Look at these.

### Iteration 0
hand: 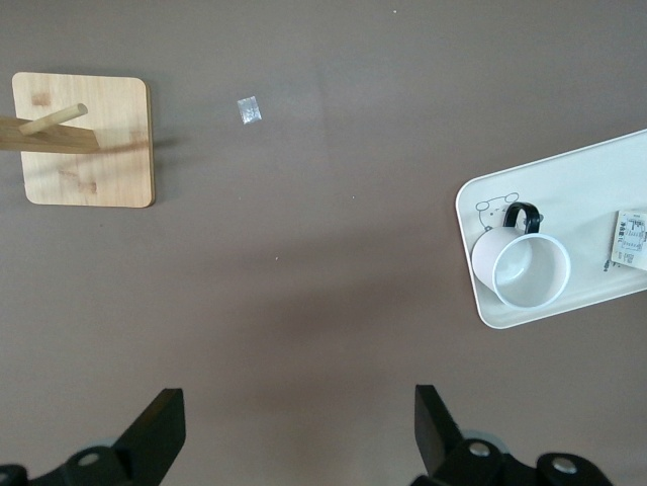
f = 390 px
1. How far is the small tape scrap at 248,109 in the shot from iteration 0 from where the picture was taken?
about 49.3 centimetres
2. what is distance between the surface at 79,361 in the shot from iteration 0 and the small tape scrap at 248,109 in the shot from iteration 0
about 42.8 centimetres

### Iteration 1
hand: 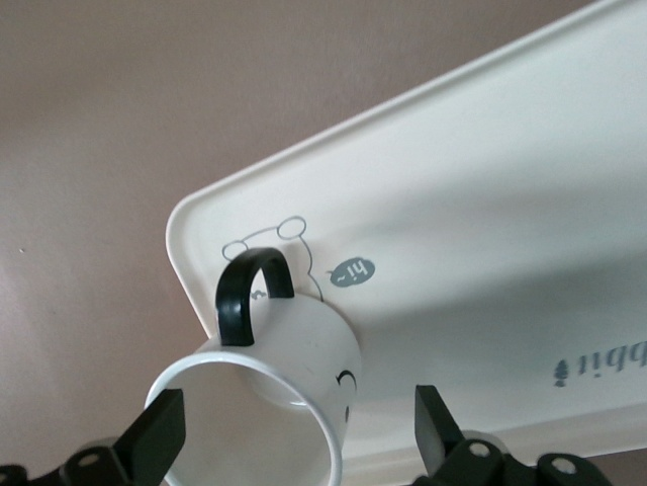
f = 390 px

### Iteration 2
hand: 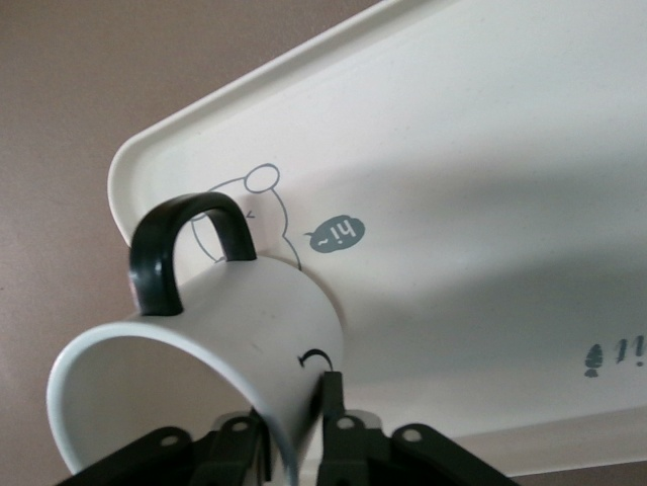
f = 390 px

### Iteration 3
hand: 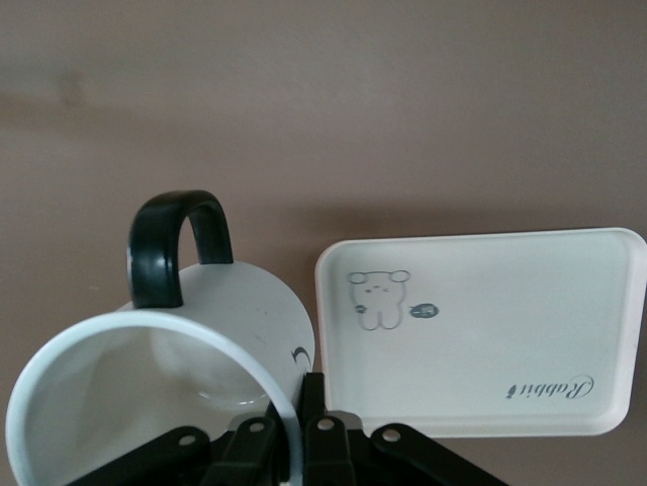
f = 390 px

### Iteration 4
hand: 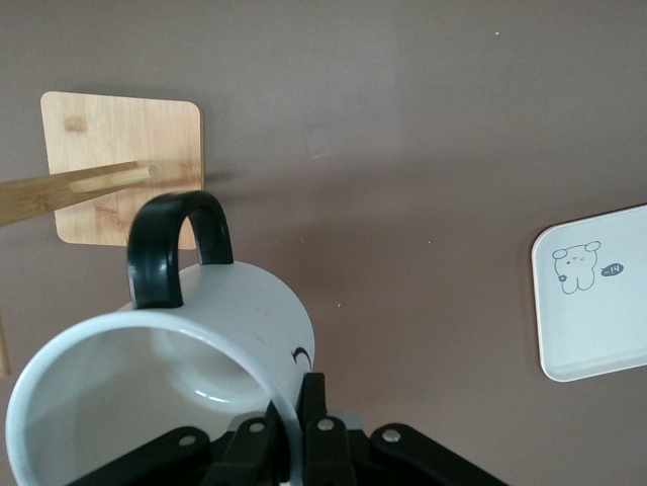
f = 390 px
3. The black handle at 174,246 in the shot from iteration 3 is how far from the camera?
about 12.3 centimetres
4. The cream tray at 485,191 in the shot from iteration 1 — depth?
about 20.2 centimetres
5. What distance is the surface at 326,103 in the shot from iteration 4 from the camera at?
about 41.4 centimetres
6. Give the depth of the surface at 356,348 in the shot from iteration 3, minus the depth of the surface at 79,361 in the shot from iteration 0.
-15.6 centimetres
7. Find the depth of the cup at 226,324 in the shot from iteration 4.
about 12.3 centimetres
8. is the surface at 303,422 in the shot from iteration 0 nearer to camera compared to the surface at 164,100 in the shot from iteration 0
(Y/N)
N
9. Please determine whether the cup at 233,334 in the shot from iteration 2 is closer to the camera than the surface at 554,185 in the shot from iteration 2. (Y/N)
Y
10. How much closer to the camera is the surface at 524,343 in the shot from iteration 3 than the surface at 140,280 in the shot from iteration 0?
14.6 centimetres
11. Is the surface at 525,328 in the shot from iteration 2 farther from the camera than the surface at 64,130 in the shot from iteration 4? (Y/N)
N
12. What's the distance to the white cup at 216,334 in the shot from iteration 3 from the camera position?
about 11.8 centimetres
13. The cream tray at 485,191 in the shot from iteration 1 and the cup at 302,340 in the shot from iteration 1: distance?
about 12.0 centimetres
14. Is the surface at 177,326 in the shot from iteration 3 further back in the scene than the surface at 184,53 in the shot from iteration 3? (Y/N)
N
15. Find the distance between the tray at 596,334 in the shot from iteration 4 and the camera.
about 50.5 centimetres
